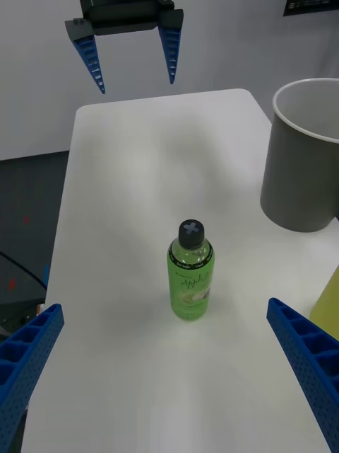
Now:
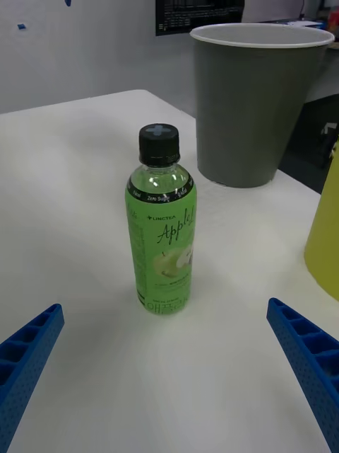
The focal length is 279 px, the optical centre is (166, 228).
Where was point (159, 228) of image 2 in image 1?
[181, 280]
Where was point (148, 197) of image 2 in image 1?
[177, 263]
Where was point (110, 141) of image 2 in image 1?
[196, 150]
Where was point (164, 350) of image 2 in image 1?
[174, 343]
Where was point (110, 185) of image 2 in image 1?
[181, 199]
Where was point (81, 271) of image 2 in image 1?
[140, 268]
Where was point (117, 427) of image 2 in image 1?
[132, 376]
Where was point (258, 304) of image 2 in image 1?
[251, 336]
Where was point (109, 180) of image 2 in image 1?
[182, 194]
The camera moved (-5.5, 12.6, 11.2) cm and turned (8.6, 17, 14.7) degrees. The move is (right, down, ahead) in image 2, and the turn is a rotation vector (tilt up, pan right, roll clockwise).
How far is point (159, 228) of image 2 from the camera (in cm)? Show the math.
Match in image 1: (181, 280)
Lens distortion: small
Without the rotation = (181, 280) rotated by (-8.6, -17, -14.7) degrees = (116, 331)
Shift in y = 331 - 228 = 103 px
Pixels from centre = 331 - 228 = 103 px
Depth = (focal length * move down - pixels from centre * move ahead) / shift = (279 * 12.6 - 103 * 11.2) / 103 = (3515.4 - 1153.6) / 103 = 2361.8 / 103 = 22.9 cm
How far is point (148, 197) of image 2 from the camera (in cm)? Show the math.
Match in image 1: (177, 263)
Lens distortion: small
Without the rotation = (177, 263) rotated by (-8.6, -17, -14.7) degrees = (107, 315)
Shift in y = 315 - 197 = 118 px
Pixels from centre = 315 - 228 = 87 px
Depth = (focal length * move down - pixels from centre * move ahead) / shift = (279 * 12.6 - 87 * 11.2) / 118 = (3515.4 - 974.4) / 118 = 2541 / 118 = 21.5 cm
